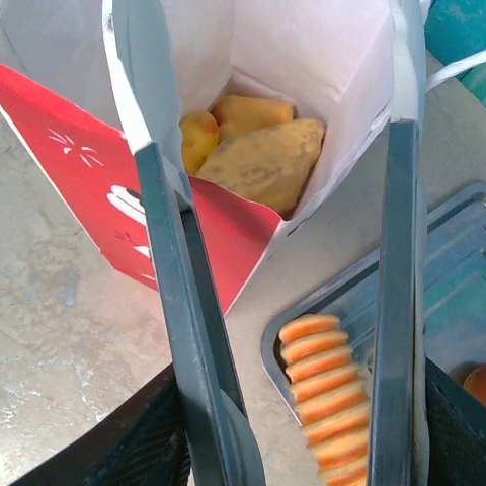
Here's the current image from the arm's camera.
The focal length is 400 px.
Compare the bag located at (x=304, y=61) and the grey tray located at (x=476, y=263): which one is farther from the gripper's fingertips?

the grey tray

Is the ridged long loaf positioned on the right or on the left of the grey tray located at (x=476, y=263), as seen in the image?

left

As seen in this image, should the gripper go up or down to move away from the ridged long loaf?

up

